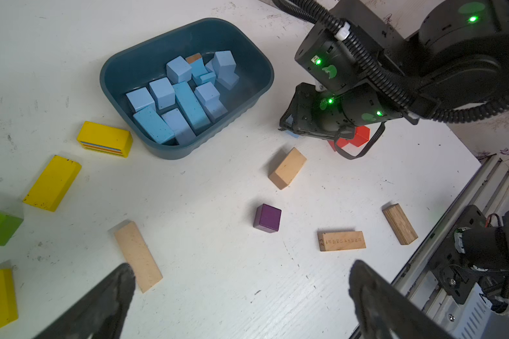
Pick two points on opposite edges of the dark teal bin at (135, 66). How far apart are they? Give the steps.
Real size ≈ 17.3 cm
Edges: (156, 36), (224, 127)
Apparent size = √((224 − 156)² + (127 − 36)²) = 114 px
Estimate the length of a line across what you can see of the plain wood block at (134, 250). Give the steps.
Real size ≈ 7.4 cm
Edges: (123, 227), (153, 286)
Apparent size = √((153 − 123)² + (286 − 227)²) = 66 px
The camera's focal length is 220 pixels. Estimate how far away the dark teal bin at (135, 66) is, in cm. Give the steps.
Depth = focal length × real size / apparent size = 220 × 17.3 / 114 = 33.4 cm
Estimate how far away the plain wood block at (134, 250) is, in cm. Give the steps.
Depth = focal length × real size / apparent size = 220 × 7.4 / 66 = 24.7 cm
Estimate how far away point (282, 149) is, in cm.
39.2
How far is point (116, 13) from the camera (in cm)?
41.5
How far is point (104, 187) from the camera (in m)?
0.293
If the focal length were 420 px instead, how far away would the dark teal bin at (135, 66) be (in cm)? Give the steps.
Depth = focal length × real size / apparent size = 420 × 17.3 / 114 = 63.7 cm
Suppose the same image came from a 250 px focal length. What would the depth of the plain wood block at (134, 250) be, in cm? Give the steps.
Depth = focal length × real size / apparent size = 250 × 7.4 / 66 = 28.0 cm
